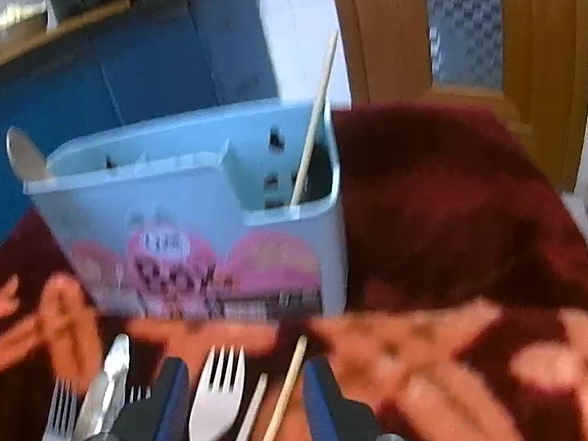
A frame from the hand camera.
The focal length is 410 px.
I'm curious, is the light blue holder near (202, 230) wider than 240mm? Answer yes or no. -> No.
Across the image, toward the spoon near (23, 151), which way does the pale fork near (213, 402) need to go? Left or right? -> left
With the light blue holder near (202, 230) as reference, answer right or left: where is the spoon near (23, 151) in the image? -> left
Looking at the frame, which way is the pale fork near (213, 402) from the spoon near (23, 151), up or down? -> down
Image-space vertical direction of the light blue holder near (202, 230) relative to the pale fork near (213, 402): up or down? -> up
